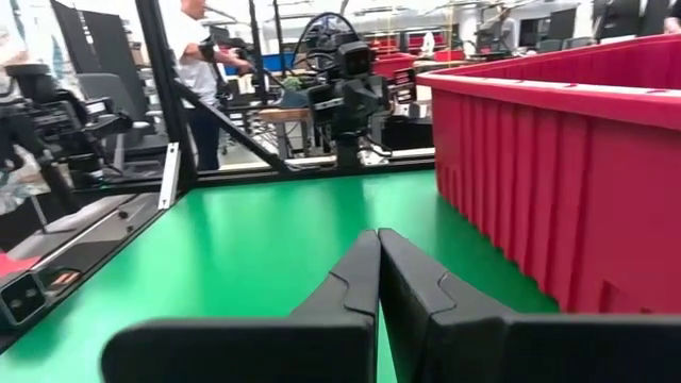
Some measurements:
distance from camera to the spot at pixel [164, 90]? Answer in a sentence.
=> Looking through the camera, the spot at pixel [164, 90] is about 692 mm away.
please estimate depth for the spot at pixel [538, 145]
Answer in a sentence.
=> Measured from the camera, the spot at pixel [538, 145] is 301 mm away.
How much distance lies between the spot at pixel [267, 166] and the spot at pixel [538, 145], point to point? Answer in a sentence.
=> In the real scene, the spot at pixel [267, 166] and the spot at pixel [538, 145] are separated by 595 mm, point to point.
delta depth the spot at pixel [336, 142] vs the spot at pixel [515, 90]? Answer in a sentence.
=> Along the optical axis, the spot at pixel [336, 142] is offset behind the spot at pixel [515, 90] by 447 mm.
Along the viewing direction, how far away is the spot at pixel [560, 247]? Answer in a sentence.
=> Seen from the camera, the spot at pixel [560, 247] lies at a depth of 301 mm.
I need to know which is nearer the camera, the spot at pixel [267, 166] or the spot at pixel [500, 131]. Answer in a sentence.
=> Out of the spot at pixel [267, 166] and the spot at pixel [500, 131], closest to the camera is the spot at pixel [500, 131].
